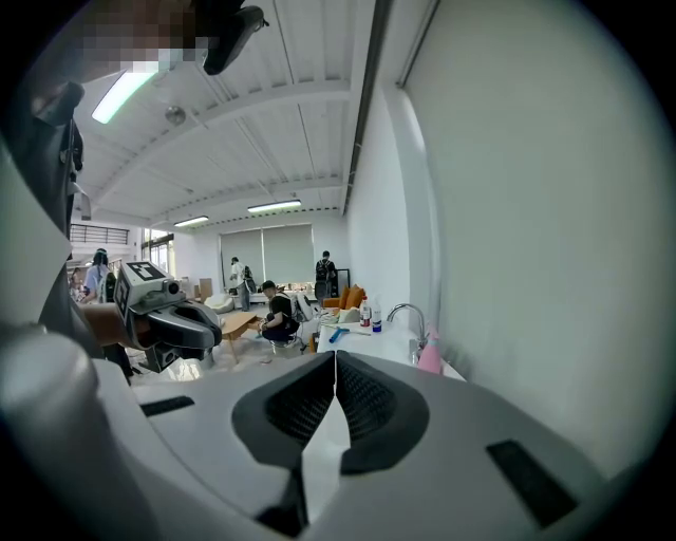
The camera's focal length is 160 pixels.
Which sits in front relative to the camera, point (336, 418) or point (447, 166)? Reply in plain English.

I'd say point (336, 418).

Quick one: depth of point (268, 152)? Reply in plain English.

That's 187.0 centimetres.

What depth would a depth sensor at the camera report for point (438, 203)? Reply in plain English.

It's about 74.8 centimetres away.

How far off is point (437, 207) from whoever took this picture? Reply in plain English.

76.3 centimetres, roughly.

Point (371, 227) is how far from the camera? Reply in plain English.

It's 166.4 centimetres away.

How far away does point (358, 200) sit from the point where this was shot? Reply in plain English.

It's 235.5 centimetres away.

